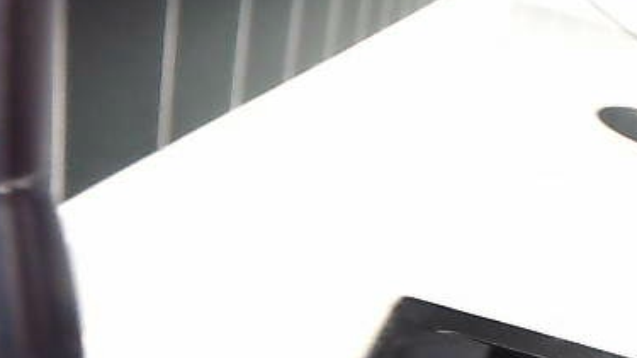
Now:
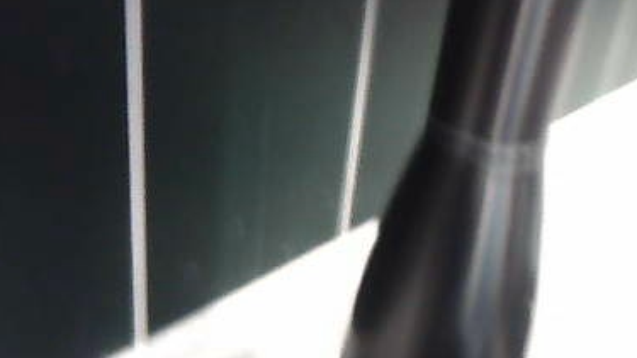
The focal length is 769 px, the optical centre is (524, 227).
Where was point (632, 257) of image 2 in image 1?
[288, 262]
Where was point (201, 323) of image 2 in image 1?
out of view
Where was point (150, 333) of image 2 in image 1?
out of view
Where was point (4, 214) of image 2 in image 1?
out of view
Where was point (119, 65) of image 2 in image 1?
out of view
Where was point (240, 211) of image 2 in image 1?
out of view
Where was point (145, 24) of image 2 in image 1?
out of view
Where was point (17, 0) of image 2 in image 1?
out of view
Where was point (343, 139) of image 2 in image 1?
out of view
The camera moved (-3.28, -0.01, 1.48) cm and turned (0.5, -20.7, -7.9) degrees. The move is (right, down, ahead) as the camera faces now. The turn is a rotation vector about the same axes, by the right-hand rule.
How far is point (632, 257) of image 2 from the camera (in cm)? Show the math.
Same point in image 1: (288, 262)
Lens distortion: small
Without the rotation = (288, 262) rotated by (-0.5, 20.7, 7.9) degrees = (569, 255)
Parallax in x = 569 - 632 = -63 px
Pixels from centre = 569 - 524 = 45 px
Depth = (focal length * move right - pixels from centre * move ahead) / parallax = (769 * (-3.28) - 45 * 1.48) / (-63) = (-2522.32 - 66.6) / (-63) = -2588.92 / (-63) = 41.1 cm
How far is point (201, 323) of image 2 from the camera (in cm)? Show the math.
Same point in image 1: out of view, so can't triangulate
Depth ≈ 21.0 cm
